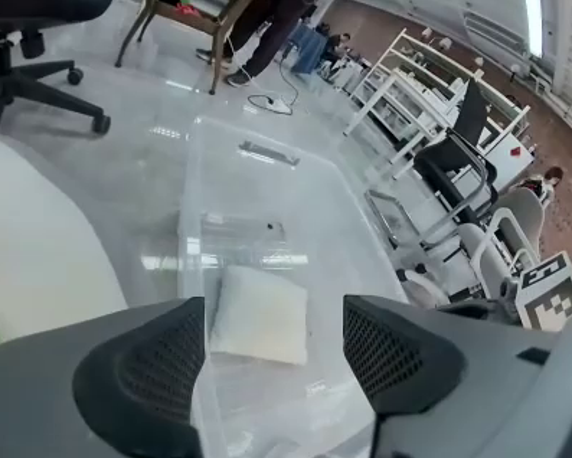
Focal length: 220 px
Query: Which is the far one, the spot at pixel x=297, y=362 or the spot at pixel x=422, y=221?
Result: The spot at pixel x=422, y=221
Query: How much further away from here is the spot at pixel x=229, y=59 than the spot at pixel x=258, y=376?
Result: 88 cm
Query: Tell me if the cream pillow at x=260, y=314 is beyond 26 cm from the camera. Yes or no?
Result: Yes
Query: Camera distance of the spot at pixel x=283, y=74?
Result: 225 cm
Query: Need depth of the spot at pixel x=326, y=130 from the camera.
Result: 178 cm
